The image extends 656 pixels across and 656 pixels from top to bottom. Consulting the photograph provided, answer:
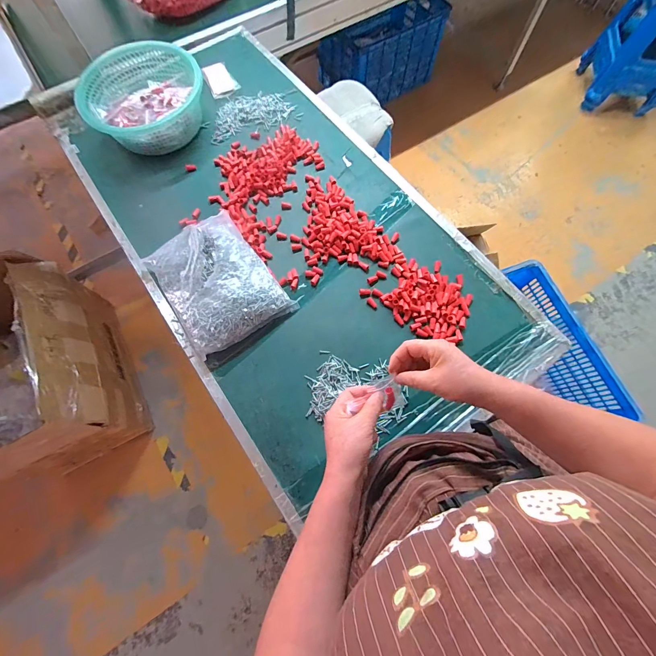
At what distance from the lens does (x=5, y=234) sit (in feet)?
5.254

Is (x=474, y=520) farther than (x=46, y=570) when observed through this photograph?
No

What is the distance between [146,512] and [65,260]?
1277mm

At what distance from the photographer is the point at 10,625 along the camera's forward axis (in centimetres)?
115.4

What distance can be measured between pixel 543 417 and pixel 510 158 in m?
1.902

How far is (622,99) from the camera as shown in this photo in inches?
70.37

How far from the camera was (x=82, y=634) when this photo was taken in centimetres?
105.7

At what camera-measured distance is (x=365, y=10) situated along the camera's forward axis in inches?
44.91

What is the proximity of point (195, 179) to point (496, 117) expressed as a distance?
5.869 feet

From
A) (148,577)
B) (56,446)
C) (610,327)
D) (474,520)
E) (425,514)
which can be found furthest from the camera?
(610,327)

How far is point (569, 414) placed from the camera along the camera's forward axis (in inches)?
13.34

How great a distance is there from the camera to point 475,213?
163.5 centimetres

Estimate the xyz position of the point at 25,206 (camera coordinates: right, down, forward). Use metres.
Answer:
(-1.571, -0.630, 1.657)

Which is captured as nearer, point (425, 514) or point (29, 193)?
point (425, 514)

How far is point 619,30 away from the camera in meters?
1.651

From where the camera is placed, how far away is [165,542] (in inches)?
45.73

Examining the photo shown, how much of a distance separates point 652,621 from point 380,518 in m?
0.219

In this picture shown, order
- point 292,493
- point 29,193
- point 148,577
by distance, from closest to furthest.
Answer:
point 292,493, point 148,577, point 29,193

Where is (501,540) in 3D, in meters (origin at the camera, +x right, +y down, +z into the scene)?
(0.110, 0.134, 0.202)

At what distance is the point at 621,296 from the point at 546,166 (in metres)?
0.764

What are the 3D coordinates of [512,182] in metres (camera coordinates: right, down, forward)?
(0.972, -0.768, 1.684)

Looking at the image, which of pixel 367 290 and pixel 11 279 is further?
pixel 11 279

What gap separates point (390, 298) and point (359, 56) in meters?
1.633
